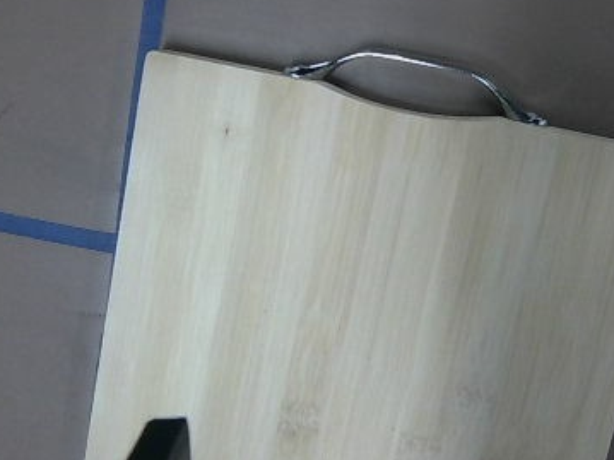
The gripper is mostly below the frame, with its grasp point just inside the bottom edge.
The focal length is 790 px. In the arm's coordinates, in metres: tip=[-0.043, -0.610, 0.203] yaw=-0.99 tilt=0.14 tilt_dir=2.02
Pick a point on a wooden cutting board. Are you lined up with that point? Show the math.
Wooden cutting board: at (383, 305)
Going straight down, the gripper lands at: (456, 241)
Error right in the picture ≈ -0.034 m
Error up in the picture ≈ -0.029 m
Picture right, in the arm's axes = (cos(yaw), sin(yaw)) = (cos(-0.99), sin(-0.99)) = (0.549, -0.836)
Picture up, in the arm's axes = (-sin(yaw), cos(yaw)) = (0.836, 0.549)
Move = error right × picture right + error up × picture up = -0.034 × (0.549, -0.836) + (-0.029) × (0.836, 0.549) = (-0.043, 0.013) m
Target = tip + move = (-0.043, -0.610) + (-0.043, 0.013) = (-0.086, -0.597) m
Length of the move = √((-0.043)² + 0.013²) = 0.045 m
Lined up (within 0.02 m)? 0.045 ≥ 0.02, so no
